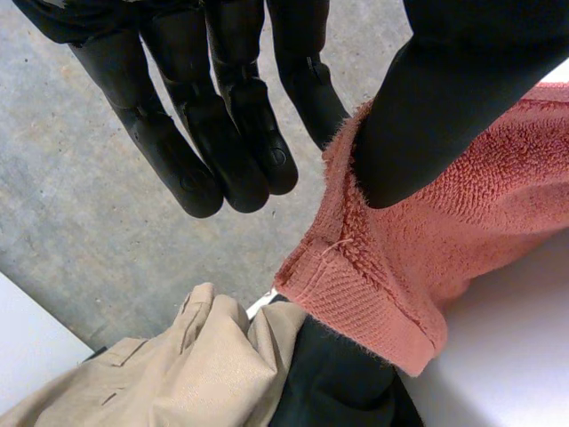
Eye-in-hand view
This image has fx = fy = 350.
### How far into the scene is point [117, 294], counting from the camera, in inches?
Approximately 21.5 in.

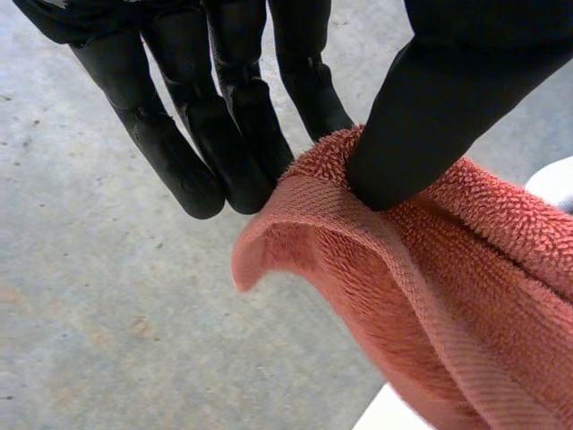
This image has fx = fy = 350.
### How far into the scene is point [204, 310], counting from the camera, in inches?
Approximately 24.6 in.

